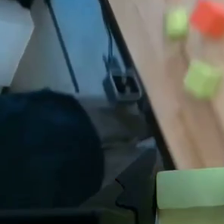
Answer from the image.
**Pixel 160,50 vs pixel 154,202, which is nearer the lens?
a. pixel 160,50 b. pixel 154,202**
b

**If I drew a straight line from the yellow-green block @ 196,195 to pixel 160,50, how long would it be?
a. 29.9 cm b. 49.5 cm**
a

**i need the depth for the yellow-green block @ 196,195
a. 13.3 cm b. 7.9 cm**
b

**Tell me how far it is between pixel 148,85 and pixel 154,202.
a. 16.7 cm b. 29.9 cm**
b

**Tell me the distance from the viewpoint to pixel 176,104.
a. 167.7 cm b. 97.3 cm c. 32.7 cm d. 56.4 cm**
c

